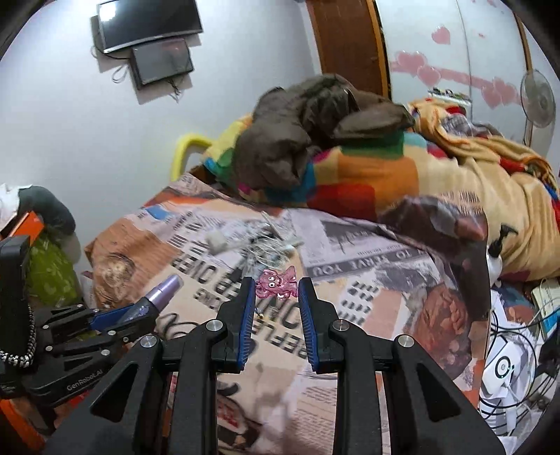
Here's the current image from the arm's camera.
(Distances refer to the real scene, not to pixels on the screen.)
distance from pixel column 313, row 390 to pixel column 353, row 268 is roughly 18.6 cm
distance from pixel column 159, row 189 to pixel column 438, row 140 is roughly 145.5 cm
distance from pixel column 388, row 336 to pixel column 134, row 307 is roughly 28.5 cm
